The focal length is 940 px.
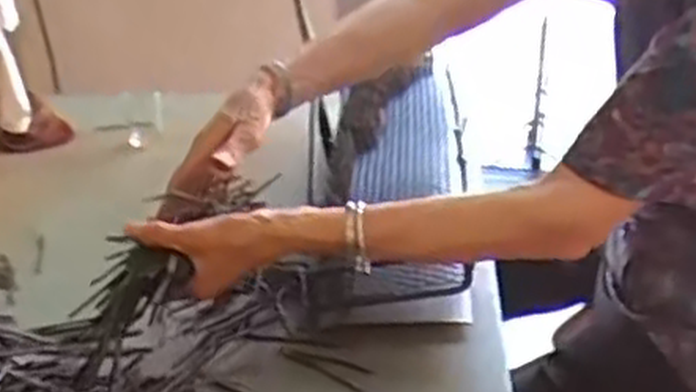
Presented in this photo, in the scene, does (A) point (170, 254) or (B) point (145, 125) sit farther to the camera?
(B) point (145, 125)

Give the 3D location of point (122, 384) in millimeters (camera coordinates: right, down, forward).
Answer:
(-192, 161, 785)

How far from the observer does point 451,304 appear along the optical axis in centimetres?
90.7

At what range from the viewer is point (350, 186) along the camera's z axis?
3.586ft

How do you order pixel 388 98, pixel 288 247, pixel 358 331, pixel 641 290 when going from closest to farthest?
pixel 288 247, pixel 358 331, pixel 641 290, pixel 388 98

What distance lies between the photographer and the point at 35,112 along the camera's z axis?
4.759 ft

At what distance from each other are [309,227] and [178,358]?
0.743 ft

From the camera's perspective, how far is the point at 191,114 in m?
1.49

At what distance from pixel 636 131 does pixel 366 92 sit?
1.608ft

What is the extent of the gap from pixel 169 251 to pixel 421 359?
10.22 inches

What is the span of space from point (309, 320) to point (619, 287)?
349 millimetres

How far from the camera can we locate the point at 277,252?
31.15 inches

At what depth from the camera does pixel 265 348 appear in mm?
895

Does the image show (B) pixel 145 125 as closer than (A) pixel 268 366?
No

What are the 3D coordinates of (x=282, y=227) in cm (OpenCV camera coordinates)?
(-5.5, 2.7, 79.3)

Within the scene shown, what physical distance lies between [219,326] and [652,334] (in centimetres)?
43.1

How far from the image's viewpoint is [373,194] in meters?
1.09

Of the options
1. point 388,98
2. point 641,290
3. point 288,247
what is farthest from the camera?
point 388,98

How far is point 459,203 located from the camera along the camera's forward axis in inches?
30.68

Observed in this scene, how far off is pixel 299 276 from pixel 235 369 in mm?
157

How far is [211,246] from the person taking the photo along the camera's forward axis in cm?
78.5

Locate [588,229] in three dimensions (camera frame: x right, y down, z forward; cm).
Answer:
(19.6, 2.8, 77.5)

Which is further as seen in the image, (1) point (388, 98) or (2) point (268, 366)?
(1) point (388, 98)
